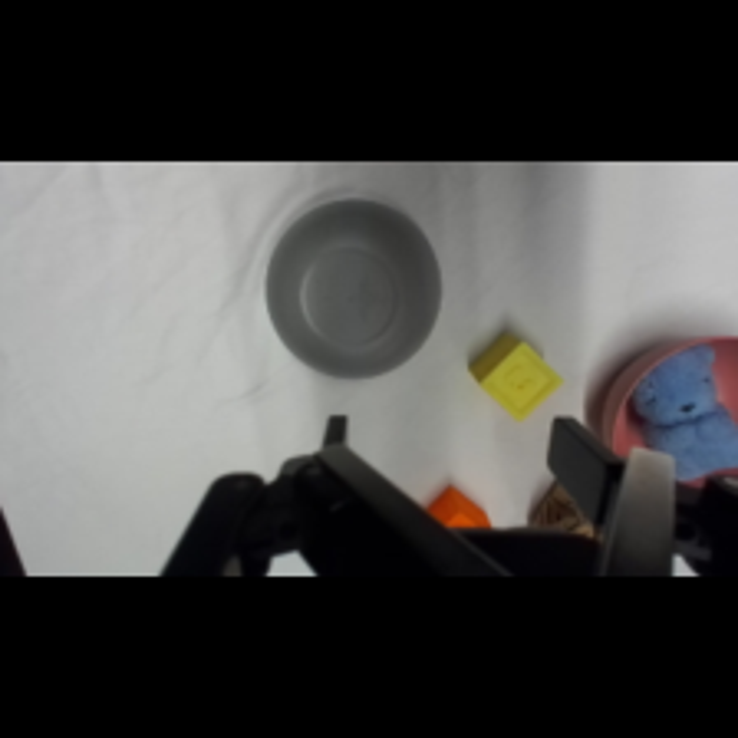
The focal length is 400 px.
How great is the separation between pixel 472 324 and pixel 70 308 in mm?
412

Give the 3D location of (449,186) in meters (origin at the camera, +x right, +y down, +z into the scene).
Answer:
(0.075, -0.177, 0.375)

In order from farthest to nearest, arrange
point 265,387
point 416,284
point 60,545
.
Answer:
1. point 60,545
2. point 265,387
3. point 416,284

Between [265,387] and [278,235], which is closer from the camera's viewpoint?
[278,235]

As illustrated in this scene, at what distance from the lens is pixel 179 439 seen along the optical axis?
0.44m

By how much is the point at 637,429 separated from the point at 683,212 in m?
0.22

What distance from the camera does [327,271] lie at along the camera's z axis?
1.125 ft

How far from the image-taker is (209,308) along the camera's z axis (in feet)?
1.33

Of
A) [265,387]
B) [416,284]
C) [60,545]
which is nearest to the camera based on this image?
[416,284]

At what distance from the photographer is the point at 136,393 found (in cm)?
43.1

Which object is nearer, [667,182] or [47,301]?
[667,182]

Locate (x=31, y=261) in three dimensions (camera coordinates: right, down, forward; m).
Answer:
(-0.339, -0.113, 0.399)

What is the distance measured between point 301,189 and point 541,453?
370mm

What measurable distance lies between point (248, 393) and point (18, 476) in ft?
0.96

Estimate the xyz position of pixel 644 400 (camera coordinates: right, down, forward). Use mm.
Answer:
(259, 25, 377)

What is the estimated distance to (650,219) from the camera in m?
0.38

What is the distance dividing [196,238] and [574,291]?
378 mm

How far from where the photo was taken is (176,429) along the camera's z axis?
44.0 centimetres

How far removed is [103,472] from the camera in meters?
0.46

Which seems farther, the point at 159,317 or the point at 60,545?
the point at 60,545

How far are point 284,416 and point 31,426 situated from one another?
28.4 centimetres

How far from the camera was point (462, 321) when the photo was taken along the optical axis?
405mm

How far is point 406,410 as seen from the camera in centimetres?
42.9
